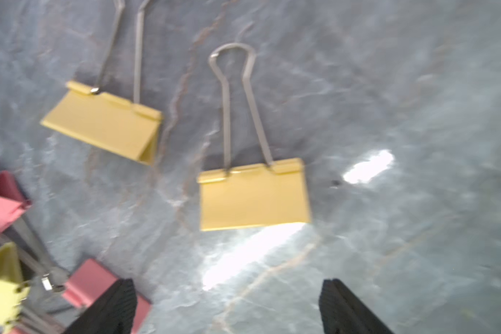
Tell me the along-axis distance from the gripper's tips to the pale yellow binder clip at (258, 194).
0.033 metres along the approach axis.
Sideways distance, fingertips to the pale yellow binder clip at (258, 194)?
Probably 0.015 metres to the right.
To aim at the pale yellow binder clip at (258, 194), must I shift up or down in what my camera sees?
Direction: up.
